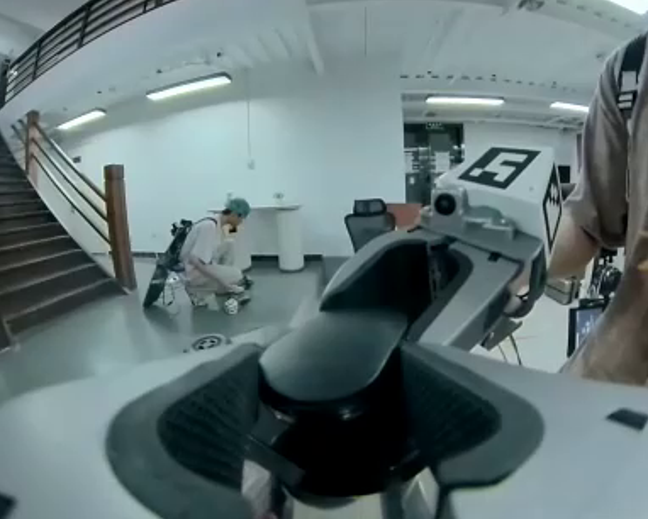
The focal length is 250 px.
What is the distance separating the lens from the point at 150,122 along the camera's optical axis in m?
3.092

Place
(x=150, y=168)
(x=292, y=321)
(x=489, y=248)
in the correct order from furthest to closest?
1. (x=150, y=168)
2. (x=292, y=321)
3. (x=489, y=248)

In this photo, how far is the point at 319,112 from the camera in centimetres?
283.0

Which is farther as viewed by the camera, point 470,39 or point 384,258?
point 470,39

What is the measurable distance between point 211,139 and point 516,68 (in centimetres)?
445.0

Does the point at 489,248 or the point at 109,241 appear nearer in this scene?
the point at 489,248

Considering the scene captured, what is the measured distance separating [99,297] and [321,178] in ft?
9.126

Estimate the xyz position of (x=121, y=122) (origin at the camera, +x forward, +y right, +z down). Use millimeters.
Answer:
(3134, -3345, -2111)

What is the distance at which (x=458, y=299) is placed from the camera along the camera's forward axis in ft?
0.416

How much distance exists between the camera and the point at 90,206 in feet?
7.101

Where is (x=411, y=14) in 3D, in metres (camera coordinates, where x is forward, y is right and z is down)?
(1.691, 0.848, -2.309)

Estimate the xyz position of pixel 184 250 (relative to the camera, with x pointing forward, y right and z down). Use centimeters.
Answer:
(179.4, -105.5, -4.9)

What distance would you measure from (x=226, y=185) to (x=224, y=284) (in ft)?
6.080

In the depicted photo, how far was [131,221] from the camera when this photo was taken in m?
3.545

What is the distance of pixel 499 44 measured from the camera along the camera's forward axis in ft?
6.461

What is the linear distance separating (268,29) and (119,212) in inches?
89.93

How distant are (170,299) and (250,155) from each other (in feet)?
6.592

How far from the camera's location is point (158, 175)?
3288 millimetres

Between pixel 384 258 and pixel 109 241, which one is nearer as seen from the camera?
pixel 384 258

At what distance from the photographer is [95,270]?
7.097 ft

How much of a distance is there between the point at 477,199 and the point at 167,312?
2327mm

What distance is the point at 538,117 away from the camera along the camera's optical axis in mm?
3936

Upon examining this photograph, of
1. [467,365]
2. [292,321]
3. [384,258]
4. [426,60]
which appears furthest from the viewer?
[426,60]
